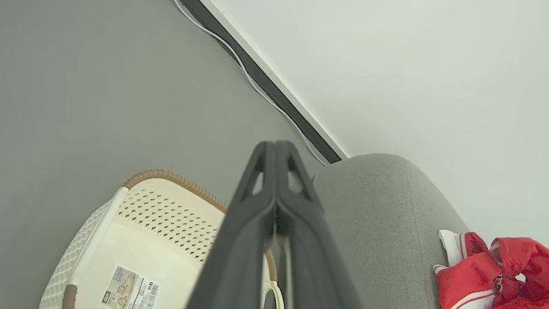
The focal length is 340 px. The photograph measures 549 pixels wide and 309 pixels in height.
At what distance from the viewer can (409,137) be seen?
98.8cm

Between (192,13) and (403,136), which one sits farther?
(403,136)

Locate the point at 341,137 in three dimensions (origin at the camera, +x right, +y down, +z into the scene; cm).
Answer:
(20.7, -5.1, 104.1)

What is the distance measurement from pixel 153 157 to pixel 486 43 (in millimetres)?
758

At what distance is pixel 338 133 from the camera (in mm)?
1029

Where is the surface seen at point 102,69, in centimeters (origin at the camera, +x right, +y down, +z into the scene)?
(-30.7, -15.1, 57.6)

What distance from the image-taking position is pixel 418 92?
0.88 m

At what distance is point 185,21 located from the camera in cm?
78.6

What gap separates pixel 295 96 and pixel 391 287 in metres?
0.57

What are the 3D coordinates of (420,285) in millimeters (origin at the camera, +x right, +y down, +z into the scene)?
(228, 206, 539)

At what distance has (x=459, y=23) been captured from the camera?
0.72m

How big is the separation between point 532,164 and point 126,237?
1.08 m

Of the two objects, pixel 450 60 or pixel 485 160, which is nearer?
pixel 450 60

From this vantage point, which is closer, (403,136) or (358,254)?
(358,254)

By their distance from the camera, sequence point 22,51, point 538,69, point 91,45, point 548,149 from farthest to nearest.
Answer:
1. point 548,149
2. point 538,69
3. point 91,45
4. point 22,51

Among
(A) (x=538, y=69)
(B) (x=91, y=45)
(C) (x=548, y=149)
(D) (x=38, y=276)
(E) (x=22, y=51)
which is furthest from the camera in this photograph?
(C) (x=548, y=149)

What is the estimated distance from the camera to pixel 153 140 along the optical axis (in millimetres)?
613

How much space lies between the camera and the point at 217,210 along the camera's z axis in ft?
1.64

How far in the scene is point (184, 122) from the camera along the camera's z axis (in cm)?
68.7

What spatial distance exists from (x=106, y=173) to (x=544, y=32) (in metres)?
0.91

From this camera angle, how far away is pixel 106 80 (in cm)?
57.5

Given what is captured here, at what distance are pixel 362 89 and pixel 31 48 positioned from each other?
738 millimetres

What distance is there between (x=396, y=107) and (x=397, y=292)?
21.10 inches
